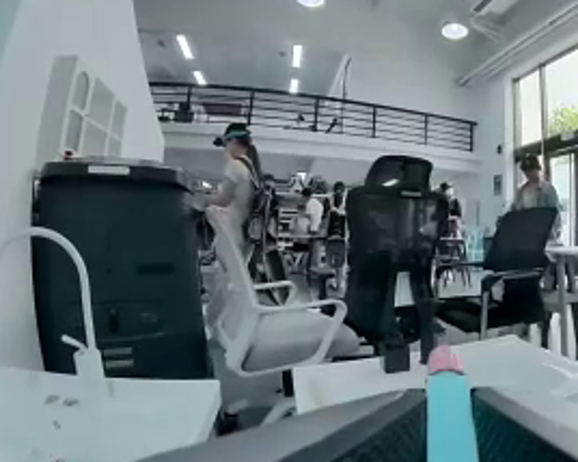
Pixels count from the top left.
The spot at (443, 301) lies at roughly 5 ft from the camera.
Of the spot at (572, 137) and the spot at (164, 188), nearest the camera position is the spot at (164, 188).
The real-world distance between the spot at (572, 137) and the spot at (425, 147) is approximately 10 ft.
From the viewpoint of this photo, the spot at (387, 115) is 20 ft away.
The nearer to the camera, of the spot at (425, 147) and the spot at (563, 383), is the spot at (563, 383).
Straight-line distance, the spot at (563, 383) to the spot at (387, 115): 21 ft.
